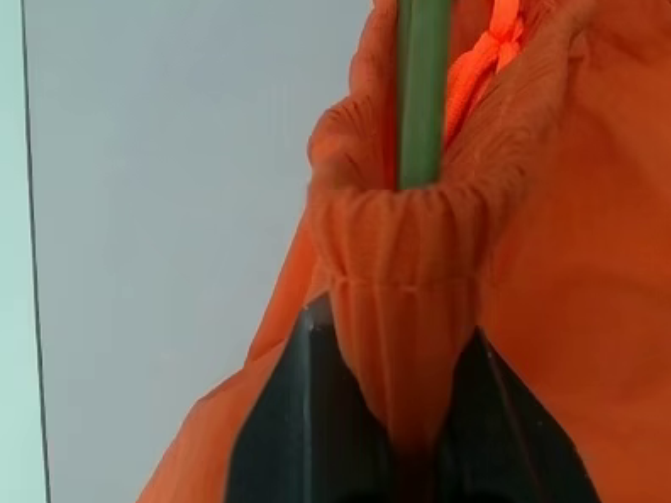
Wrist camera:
The point at (88, 27) sits 32.6 cm from the camera.
The vector from the point at (436, 107) to the point at (39, 209) has a length of 28.1 cm.
Looking at the point at (46, 127) and the point at (380, 463), the camera sits closer to the point at (380, 463).
Judging by eye, the point at (436, 107) is 7.4 cm from the camera.
